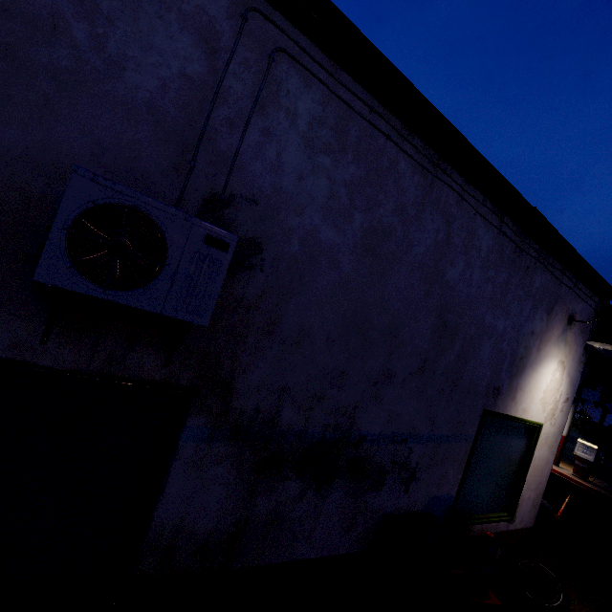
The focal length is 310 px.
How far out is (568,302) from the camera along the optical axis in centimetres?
466

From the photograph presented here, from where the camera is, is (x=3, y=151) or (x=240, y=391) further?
(x=240, y=391)

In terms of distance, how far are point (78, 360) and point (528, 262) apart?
4.82 meters

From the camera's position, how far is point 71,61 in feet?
5.23

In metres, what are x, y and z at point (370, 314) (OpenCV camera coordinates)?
(0.59, 0.07, 2.81)

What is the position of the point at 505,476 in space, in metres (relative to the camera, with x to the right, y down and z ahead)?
(2.99, 2.56, 4.59)

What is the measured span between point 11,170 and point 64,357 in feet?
3.30

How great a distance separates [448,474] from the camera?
378cm

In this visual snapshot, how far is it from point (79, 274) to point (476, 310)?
3735mm

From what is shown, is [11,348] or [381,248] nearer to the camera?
[11,348]

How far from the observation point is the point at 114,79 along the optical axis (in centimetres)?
169

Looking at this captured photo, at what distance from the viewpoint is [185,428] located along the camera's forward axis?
7.06ft

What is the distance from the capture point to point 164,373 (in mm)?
2031

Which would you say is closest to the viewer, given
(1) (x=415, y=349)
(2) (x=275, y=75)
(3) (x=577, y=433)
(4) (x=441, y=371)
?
(2) (x=275, y=75)

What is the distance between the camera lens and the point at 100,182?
139 centimetres

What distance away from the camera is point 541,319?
434 cm

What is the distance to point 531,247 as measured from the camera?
391 cm

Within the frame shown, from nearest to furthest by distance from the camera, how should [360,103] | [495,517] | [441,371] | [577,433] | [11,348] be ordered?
1. [11,348]
2. [360,103]
3. [441,371]
4. [495,517]
5. [577,433]

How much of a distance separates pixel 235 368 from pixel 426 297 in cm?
203

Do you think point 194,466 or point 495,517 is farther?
point 495,517

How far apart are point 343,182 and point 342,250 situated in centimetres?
54

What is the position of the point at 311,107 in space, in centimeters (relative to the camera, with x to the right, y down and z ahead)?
(4, -146, 226)

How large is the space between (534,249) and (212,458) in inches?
174
